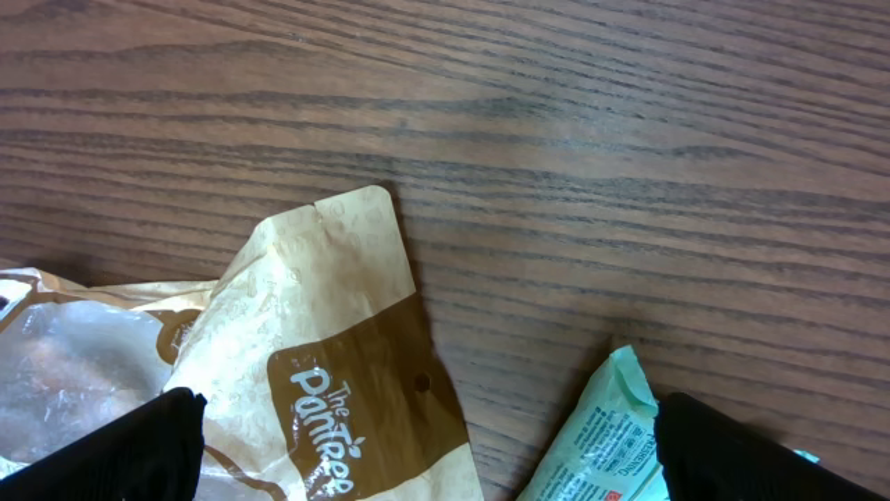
How far must I push the gripper forward so the fingertips line up with the green packet at 601,465? Use a full sentence.
=> The approach depth from the fingertips to the green packet at 601,465 is about 4.0 centimetres.
Which horizontal and vertical shift centers the end effector on the green packet at 601,465? Use a full sentence.
=> Aiming the tool tip at the green packet at 601,465 without moving forward requires 5.6 centimetres right and 6.4 centimetres down.
